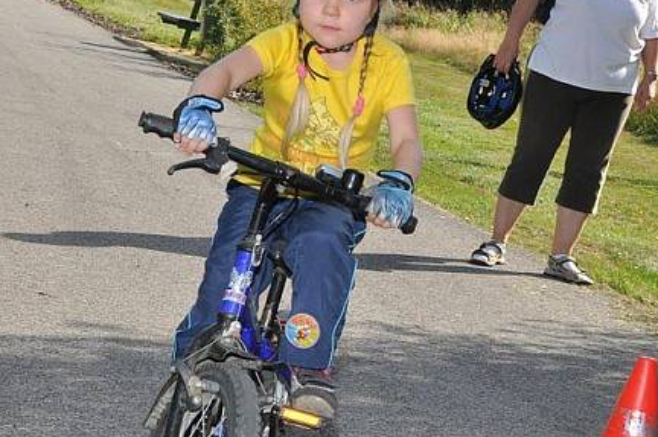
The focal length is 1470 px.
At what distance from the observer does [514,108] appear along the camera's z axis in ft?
28.9

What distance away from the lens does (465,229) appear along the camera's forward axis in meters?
10.6

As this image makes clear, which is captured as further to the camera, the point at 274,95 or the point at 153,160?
the point at 153,160

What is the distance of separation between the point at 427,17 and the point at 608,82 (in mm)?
29452

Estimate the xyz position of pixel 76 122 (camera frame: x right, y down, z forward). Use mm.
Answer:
(-2258, -858, 13223)

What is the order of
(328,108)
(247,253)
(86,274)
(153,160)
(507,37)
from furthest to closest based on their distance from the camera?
(153,160) → (507,37) → (86,274) → (328,108) → (247,253)

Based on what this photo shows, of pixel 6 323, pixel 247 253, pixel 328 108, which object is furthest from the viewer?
pixel 6 323

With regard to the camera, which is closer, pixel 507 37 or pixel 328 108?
pixel 328 108

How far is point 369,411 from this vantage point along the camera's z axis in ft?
18.7

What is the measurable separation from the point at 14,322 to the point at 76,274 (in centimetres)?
114

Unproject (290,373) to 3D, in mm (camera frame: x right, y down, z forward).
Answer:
(-112, 449, 4223)

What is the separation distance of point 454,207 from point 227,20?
11580mm

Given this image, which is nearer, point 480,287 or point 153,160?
point 480,287

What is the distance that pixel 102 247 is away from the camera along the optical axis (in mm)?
8045

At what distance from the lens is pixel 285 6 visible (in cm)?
2177

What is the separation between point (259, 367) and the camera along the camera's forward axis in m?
3.88

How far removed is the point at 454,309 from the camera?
25.7ft

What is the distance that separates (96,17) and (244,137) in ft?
61.3

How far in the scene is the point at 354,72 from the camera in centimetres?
479

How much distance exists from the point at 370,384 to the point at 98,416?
138cm

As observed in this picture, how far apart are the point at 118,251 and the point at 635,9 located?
3.33 metres

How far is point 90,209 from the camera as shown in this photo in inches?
358

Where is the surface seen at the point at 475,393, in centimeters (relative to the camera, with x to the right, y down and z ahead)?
(62, 74, 618)
